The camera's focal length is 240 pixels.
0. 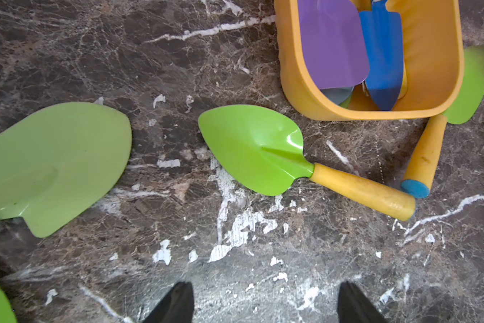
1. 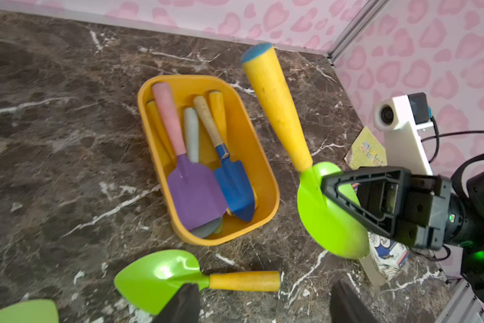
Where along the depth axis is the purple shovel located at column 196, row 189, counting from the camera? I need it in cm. approximately 35 cm
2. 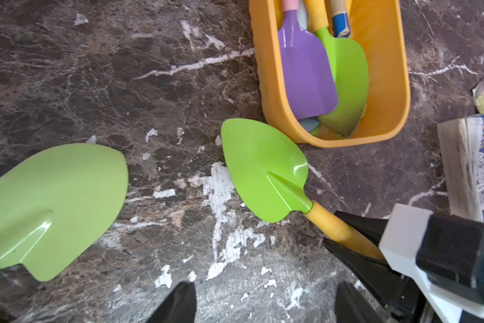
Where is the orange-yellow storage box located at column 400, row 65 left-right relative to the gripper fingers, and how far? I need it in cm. right: 15 cm
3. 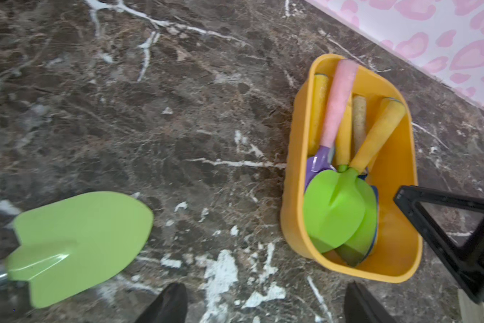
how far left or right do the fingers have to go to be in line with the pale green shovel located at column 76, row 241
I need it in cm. left: 16 cm
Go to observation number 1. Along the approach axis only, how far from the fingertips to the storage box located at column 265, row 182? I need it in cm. approximately 27 cm
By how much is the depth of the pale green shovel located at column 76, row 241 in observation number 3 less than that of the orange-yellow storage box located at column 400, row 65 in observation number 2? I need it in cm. 6 cm
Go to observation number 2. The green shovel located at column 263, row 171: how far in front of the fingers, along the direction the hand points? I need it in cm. approximately 12 cm
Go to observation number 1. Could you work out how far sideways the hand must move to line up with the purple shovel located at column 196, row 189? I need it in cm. left: 10 cm
